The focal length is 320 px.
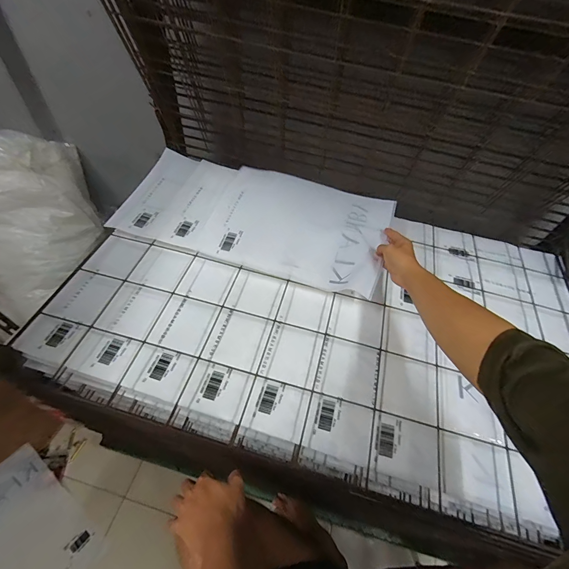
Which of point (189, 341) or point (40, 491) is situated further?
point (40, 491)

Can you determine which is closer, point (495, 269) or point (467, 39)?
point (467, 39)

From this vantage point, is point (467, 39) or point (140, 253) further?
point (140, 253)

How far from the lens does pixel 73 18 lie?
90.4 centimetres

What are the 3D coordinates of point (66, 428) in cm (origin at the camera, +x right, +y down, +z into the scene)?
(-65.6, 43.3, 94.9)

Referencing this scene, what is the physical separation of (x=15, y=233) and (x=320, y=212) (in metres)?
0.859

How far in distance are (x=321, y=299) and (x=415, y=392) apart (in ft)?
0.766

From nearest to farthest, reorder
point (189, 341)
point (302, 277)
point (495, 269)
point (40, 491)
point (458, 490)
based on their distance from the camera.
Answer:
point (458, 490) → point (189, 341) → point (302, 277) → point (495, 269) → point (40, 491)

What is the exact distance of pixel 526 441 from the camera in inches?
12.57

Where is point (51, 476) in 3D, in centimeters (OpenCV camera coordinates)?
(-65.8, 54.4, 89.2)

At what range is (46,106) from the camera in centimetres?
104.2

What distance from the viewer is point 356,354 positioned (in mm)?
573

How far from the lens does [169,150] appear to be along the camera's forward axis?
84.7 centimetres

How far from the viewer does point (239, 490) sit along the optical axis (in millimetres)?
484

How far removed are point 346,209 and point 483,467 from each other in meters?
0.545

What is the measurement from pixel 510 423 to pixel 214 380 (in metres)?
0.408

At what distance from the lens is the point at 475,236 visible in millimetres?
796

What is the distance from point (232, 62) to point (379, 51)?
29.5 centimetres

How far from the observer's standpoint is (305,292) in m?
0.634

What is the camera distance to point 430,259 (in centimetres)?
72.6

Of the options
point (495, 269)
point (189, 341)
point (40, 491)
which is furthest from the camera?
point (40, 491)

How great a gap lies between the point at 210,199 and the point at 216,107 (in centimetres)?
21.1

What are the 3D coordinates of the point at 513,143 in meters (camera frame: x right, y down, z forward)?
(0.453, -0.279, 0.623)
